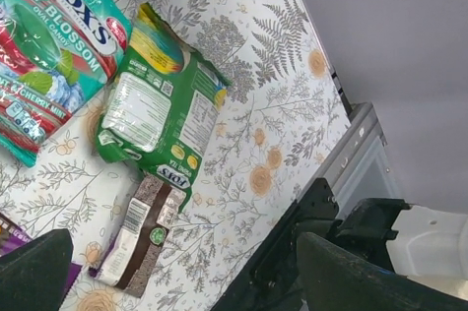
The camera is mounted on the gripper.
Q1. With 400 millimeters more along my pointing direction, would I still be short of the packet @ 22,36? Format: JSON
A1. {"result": false}

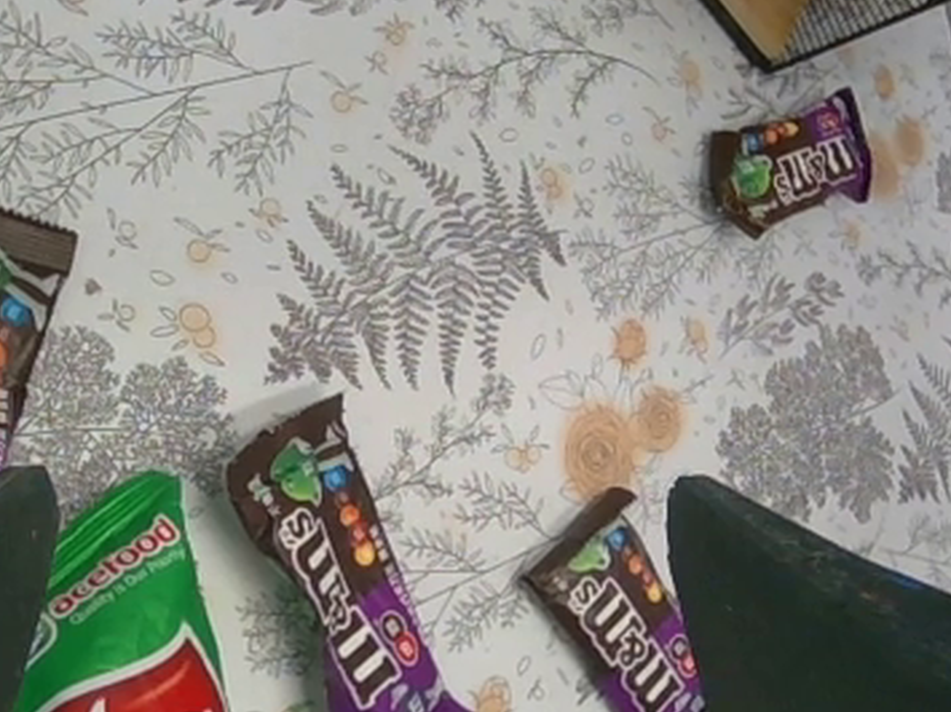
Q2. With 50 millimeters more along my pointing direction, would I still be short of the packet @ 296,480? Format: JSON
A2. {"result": true}

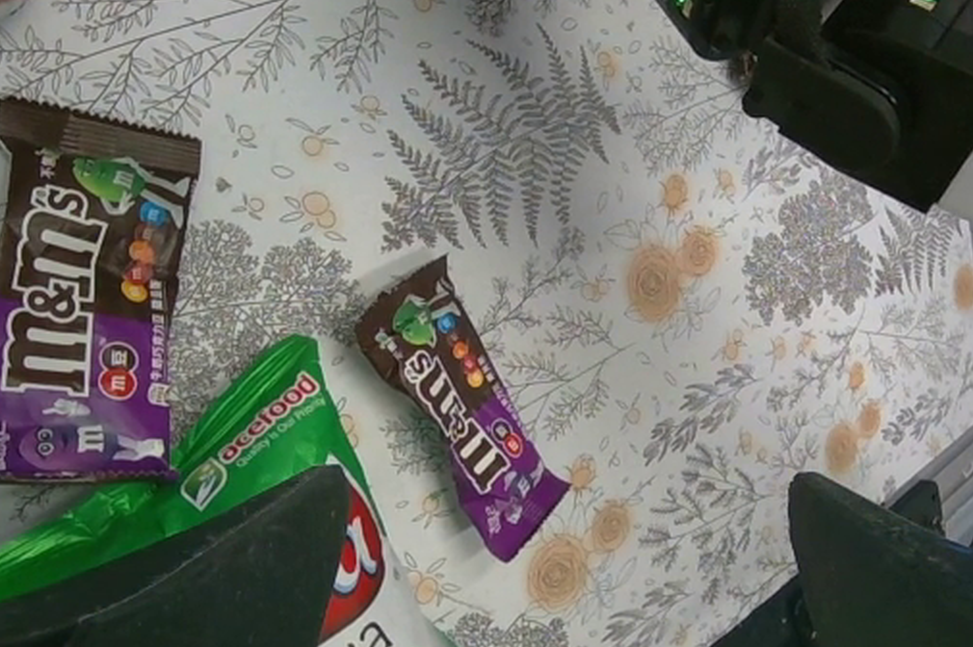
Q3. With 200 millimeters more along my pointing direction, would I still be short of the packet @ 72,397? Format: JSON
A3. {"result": false}

